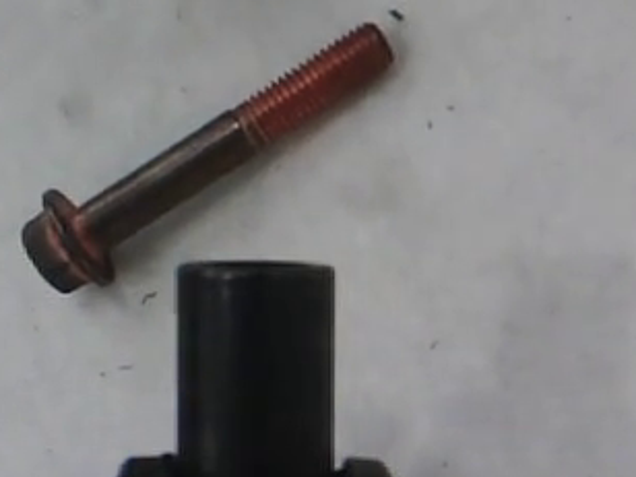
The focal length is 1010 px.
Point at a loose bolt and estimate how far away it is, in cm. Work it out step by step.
Location: (207, 160)
Endpoints: (31, 261), (385, 73)
Size in the image = √((385 − 31)² + (261 − 73)²) = 401 px
Actual size ≈ 7.3 cm
Distance = focal length × actual size ÷ size in the image = 1010 × 7.3 ÷ 401 = 18.4 cm
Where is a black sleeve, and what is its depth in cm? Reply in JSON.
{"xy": [255, 399], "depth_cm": 11.2}
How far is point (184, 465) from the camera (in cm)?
11.5
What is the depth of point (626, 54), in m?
0.173
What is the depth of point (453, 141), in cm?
17.9
